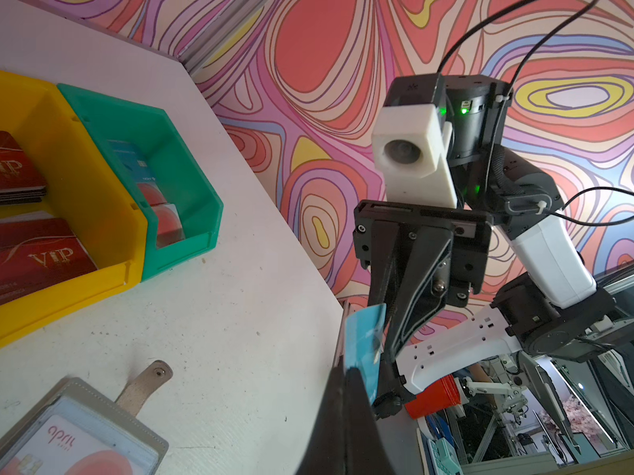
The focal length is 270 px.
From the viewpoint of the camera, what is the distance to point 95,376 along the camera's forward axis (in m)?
0.255

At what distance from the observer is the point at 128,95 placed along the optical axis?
1.496ft

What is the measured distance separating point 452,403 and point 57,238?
891 mm

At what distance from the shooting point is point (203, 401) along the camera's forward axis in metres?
0.321

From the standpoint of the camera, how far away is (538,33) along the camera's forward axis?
20.40 inches

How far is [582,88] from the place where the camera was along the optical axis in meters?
0.524

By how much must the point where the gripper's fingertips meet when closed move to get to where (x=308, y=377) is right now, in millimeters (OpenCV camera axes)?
(-21, 188, 396)

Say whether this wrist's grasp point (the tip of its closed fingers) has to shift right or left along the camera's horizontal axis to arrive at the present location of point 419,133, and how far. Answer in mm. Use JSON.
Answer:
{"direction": "right", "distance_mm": 42}

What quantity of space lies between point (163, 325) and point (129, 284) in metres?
0.068

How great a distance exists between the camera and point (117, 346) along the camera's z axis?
0.279m

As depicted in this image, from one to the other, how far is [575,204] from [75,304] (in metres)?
0.911

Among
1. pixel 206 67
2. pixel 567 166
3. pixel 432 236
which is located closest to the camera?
pixel 432 236

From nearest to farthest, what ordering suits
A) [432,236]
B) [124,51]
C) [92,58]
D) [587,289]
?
[432,236]
[587,289]
[92,58]
[124,51]

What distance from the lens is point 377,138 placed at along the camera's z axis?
0.477 ft

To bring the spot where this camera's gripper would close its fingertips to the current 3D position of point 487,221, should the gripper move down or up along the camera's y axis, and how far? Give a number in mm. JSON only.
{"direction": "up", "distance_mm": 60}

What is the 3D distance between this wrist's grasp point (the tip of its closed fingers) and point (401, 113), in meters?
0.121

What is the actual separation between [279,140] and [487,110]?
1.900ft

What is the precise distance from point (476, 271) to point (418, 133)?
4.53 inches

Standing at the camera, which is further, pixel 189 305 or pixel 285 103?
pixel 285 103

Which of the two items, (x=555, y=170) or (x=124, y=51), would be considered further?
(x=555, y=170)

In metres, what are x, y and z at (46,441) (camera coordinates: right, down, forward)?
(-0.188, 0.134, 0.209)

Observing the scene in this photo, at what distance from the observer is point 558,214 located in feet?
0.875

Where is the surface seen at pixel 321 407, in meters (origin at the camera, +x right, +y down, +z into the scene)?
(0.002, 0.044, 0.075)

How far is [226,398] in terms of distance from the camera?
345 mm

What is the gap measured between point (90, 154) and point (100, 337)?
0.158 metres

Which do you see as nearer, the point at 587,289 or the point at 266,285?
the point at 587,289

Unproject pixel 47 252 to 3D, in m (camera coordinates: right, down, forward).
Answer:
(-0.235, 0.012, 0.259)
